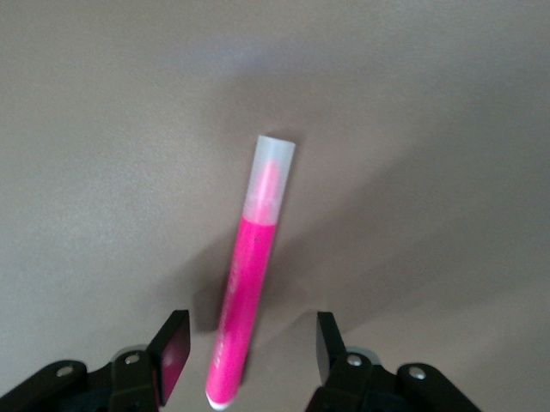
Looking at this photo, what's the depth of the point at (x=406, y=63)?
about 0.141 m
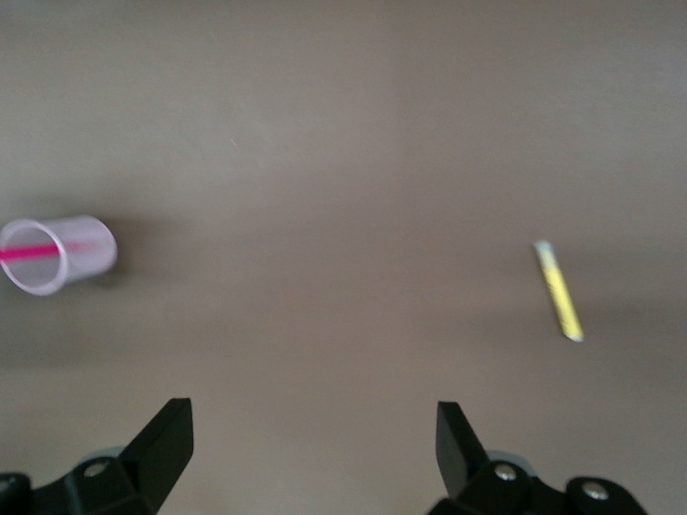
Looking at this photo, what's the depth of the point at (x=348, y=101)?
about 0.518 m
